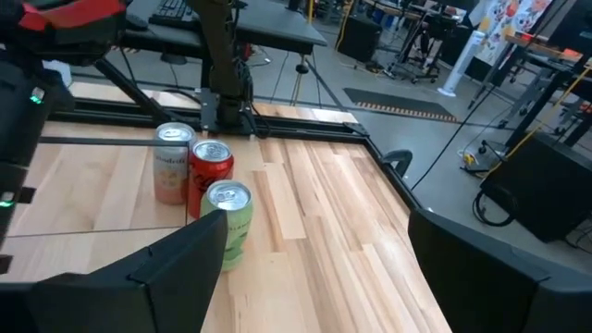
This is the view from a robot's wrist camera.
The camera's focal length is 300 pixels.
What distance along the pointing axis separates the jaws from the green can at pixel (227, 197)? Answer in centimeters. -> 23.4 centimeters ahead.
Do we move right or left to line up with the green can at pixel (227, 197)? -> Should be left.
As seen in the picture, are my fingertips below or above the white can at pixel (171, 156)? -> The fingertips appear below the white can at pixel (171, 156) in the picture.
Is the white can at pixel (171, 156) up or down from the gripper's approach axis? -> Shift down.
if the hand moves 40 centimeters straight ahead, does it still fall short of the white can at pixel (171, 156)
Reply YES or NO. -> NO
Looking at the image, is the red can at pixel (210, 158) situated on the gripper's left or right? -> Left.
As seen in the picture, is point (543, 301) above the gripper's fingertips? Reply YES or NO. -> NO.
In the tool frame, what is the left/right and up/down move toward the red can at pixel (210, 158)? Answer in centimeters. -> The gripper should go 12.8 centimeters left and 7.8 centimeters down.
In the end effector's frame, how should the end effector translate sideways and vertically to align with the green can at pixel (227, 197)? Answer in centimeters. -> Shift 9.3 centimeters left and 10.5 centimeters down.
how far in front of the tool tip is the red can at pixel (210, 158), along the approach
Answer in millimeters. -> 301 millimeters forward.
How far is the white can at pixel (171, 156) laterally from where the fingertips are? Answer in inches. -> 7.5 inches left, roughly.
